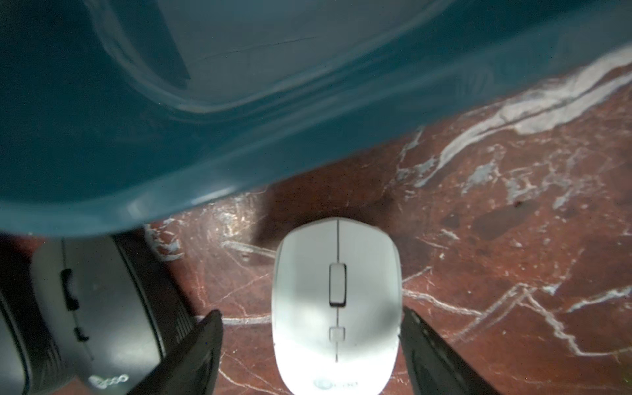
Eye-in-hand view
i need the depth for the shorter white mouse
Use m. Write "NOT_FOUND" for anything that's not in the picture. 0.093
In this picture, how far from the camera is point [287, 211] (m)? 0.107
